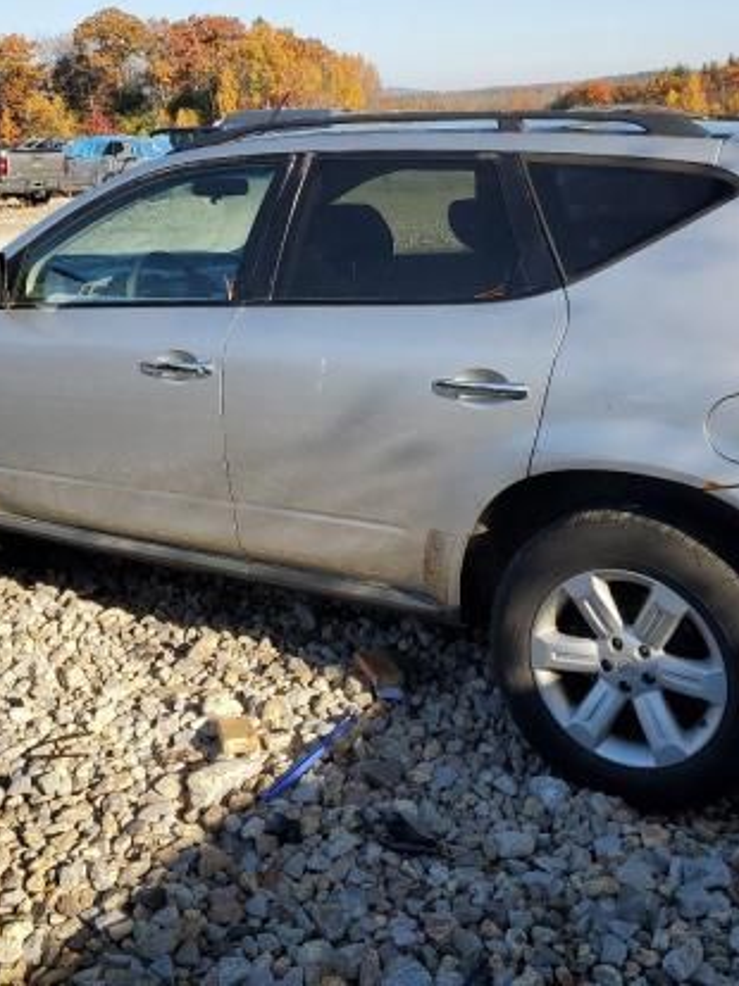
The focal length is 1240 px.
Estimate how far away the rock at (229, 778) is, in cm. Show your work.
Edge pixels: (186, 794), (263, 761)
Actual size ≈ 24.1 cm
Apparent size = √((263 - 186)² + (794 - 761)²) = 84 px
Distance = focal length · actual size / apparent size = 1240 · 24.1 / 84 = 355.8 cm
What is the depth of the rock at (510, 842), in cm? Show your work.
Edge pixels: (490, 844), (535, 844)
Actual size ≈ 11.9 cm
Apparent size = 535 - 490 = 45 px
Distance = focal length · actual size / apparent size = 1240 · 11.9 / 45 = 327.9 cm
